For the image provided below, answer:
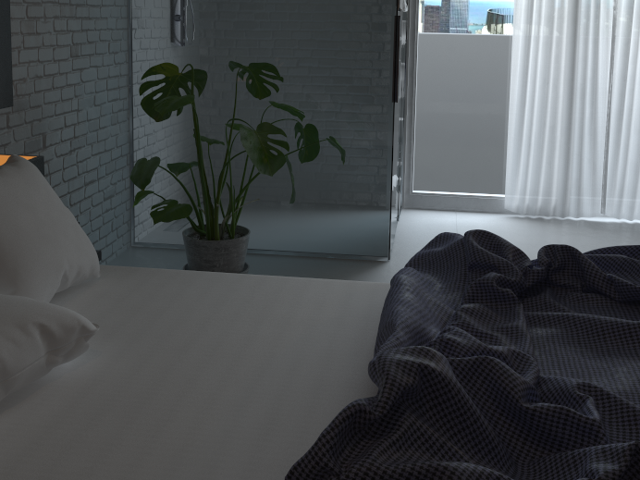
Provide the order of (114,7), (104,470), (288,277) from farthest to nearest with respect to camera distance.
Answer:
(114,7) > (288,277) > (104,470)

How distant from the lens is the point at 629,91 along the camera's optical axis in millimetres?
4983

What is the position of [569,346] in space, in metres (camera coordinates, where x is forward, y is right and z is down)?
(1.94, 0.58, 0.24)

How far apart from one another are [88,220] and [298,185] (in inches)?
41.9

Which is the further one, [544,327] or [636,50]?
[636,50]

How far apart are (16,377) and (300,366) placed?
631mm

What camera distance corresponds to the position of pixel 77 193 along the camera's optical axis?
12.4 ft

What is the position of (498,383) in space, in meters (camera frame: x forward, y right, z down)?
(1.58, 0.34, 0.27)

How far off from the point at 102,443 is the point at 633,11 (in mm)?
4368

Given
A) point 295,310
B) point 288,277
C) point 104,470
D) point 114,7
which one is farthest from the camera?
point 114,7

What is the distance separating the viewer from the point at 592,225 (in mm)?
5099

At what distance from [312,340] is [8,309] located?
0.74m

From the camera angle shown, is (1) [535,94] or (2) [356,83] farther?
(1) [535,94]

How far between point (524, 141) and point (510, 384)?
12.6ft

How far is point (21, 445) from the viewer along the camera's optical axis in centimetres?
165

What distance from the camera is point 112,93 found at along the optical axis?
4.06 m

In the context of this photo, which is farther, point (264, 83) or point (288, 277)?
point (264, 83)

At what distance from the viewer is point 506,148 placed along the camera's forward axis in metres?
5.30

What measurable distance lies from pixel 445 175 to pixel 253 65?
2.14m

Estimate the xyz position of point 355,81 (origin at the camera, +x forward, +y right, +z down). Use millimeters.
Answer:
(4090, 181, -801)

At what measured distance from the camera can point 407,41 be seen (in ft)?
16.8

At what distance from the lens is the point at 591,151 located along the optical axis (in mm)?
5076

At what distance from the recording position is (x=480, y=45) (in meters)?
5.15
